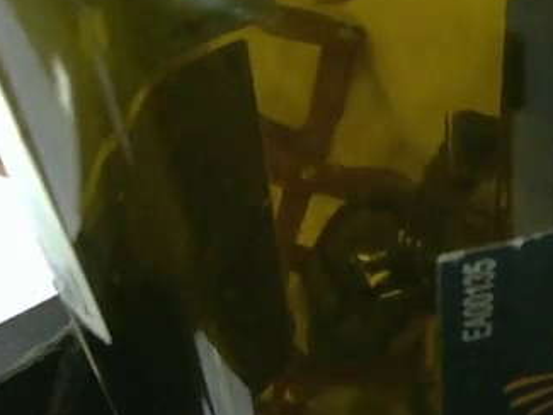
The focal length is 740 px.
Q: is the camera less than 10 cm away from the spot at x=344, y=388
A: Yep.
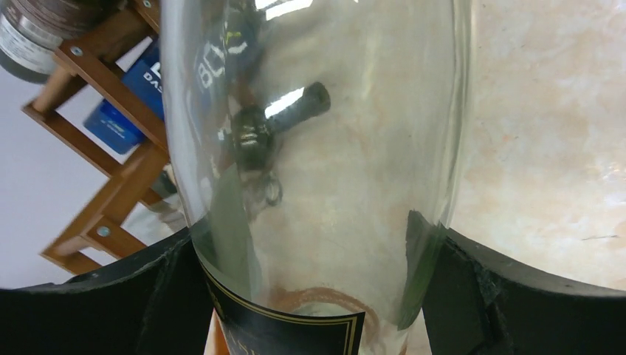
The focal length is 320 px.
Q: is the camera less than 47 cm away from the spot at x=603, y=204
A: Yep.
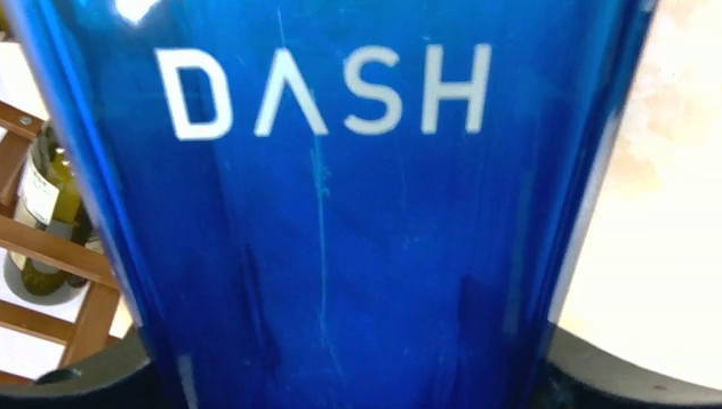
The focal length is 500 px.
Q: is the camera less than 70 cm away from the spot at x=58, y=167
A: Yep.
